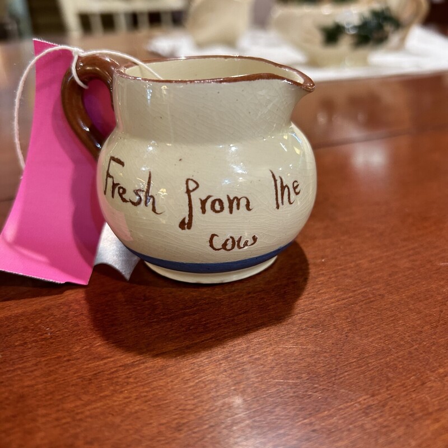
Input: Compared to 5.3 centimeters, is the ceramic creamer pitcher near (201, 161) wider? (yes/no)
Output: Yes.
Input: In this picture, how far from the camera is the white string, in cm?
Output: 21.6 centimeters.
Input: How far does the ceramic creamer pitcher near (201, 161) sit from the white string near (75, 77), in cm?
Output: 5.2 centimeters.
